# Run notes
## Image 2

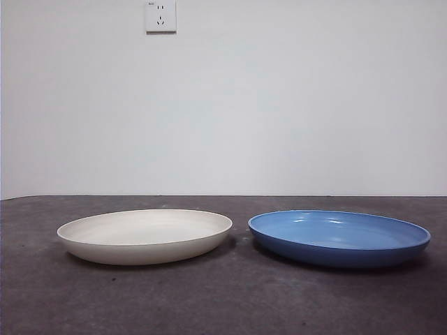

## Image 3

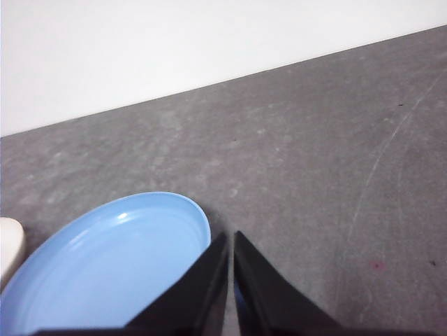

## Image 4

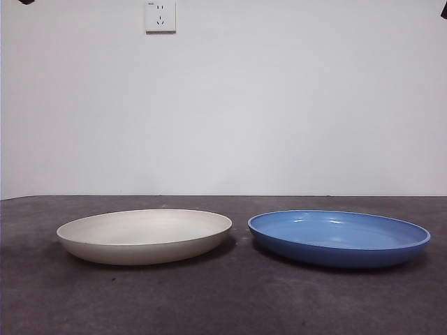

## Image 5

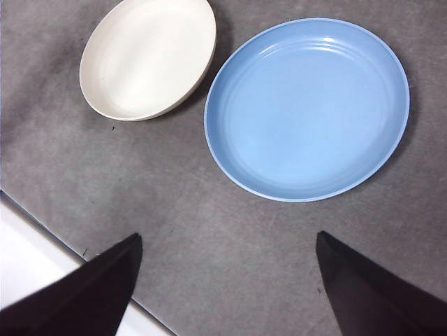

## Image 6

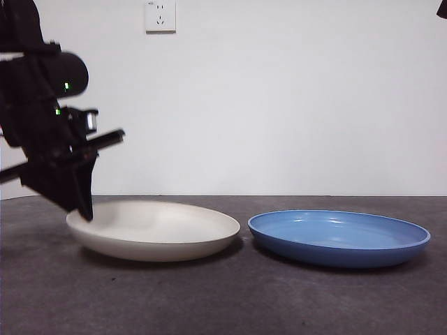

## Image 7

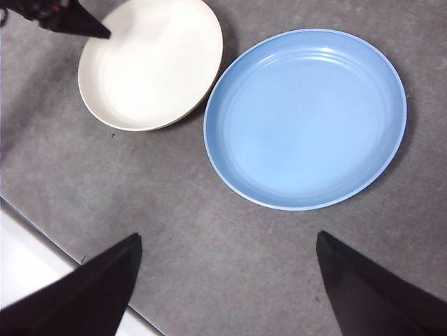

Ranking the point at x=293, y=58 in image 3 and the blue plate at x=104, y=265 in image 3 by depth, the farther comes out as the point at x=293, y=58 in image 3.
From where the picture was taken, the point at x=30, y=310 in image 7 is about 72 mm away.
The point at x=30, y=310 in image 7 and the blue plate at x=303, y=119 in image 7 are 305 mm apart.
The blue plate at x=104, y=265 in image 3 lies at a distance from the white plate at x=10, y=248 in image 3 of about 146 mm.
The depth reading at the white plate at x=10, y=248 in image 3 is 371 mm.
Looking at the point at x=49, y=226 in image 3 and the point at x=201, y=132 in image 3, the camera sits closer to the point at x=49, y=226 in image 3.
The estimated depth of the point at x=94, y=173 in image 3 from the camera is 509 mm.
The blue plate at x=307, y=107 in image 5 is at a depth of 334 mm.
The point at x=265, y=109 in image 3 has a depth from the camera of 530 mm.
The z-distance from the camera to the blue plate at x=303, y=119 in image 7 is 338 mm.
